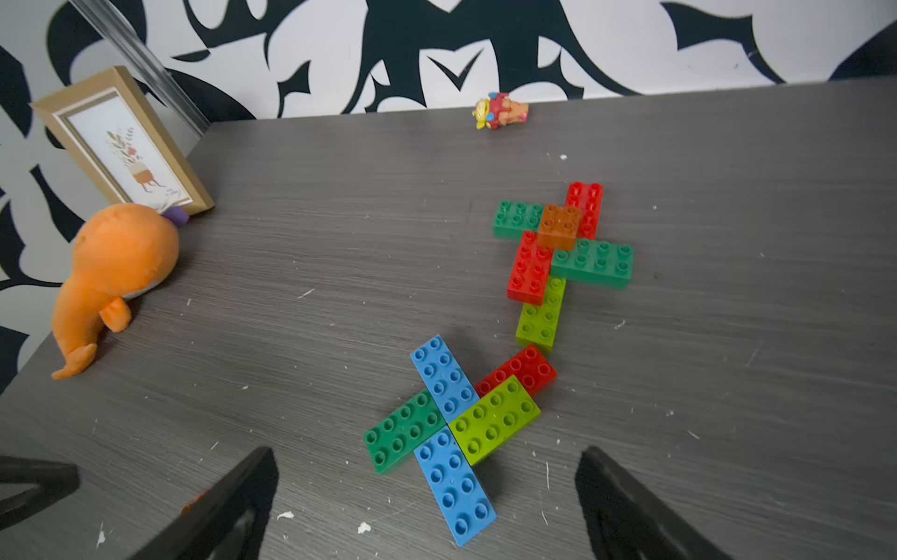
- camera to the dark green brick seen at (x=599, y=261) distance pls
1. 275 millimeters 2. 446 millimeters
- 1.
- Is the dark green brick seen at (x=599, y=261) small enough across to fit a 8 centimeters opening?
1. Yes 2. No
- 1.
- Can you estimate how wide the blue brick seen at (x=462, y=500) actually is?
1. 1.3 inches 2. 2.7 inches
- 1.
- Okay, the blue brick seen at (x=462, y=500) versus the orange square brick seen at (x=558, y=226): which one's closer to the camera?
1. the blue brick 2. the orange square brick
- 1.
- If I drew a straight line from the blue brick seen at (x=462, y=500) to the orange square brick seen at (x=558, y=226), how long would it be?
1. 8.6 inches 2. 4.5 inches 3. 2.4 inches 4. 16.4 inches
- 1.
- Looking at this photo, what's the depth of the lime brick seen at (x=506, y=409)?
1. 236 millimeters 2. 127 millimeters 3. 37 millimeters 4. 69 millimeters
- 1.
